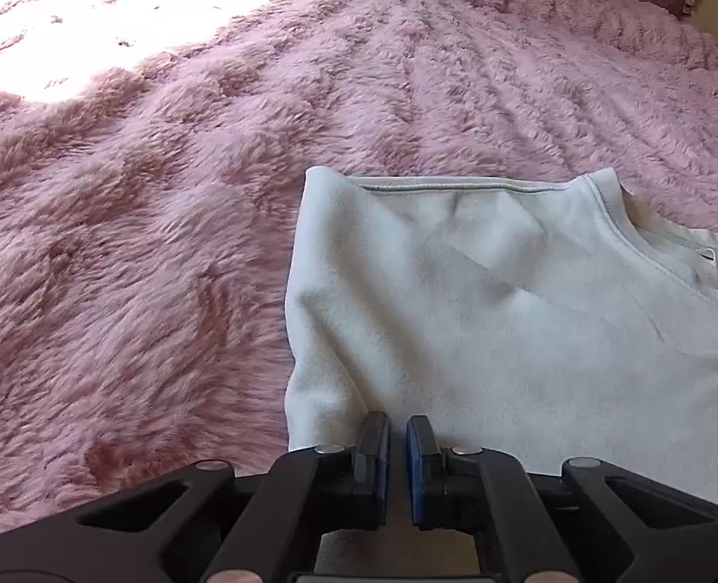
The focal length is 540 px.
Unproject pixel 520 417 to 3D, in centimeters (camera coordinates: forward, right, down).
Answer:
(17.6, 5.5, 4.3)

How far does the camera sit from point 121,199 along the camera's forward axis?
227 millimetres

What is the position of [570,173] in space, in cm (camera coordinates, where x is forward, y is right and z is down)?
(35.4, 14.7, -8.3)

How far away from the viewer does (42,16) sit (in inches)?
18.72

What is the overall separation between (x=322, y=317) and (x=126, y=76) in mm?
283

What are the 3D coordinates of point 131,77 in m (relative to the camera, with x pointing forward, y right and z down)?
(0.351, -0.168, -0.156)

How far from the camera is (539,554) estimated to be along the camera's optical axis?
0.065m

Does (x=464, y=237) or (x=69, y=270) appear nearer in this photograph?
(x=69, y=270)

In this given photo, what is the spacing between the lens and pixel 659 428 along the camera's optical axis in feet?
0.584

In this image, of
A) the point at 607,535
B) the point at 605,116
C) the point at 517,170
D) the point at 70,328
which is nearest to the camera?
the point at 607,535

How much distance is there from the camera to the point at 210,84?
354 mm

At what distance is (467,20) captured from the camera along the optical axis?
0.872 m

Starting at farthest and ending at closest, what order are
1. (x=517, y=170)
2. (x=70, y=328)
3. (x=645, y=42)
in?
(x=645, y=42) → (x=517, y=170) → (x=70, y=328)

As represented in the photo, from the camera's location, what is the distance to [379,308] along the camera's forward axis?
0.198 meters

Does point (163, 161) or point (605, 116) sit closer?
point (163, 161)

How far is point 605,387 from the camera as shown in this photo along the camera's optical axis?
191 millimetres

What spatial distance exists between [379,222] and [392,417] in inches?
4.05

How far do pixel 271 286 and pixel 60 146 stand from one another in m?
0.161

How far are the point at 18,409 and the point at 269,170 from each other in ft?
0.560

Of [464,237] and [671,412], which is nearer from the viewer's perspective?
[671,412]

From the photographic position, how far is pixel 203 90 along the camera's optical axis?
346mm

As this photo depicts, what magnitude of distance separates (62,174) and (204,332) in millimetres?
129
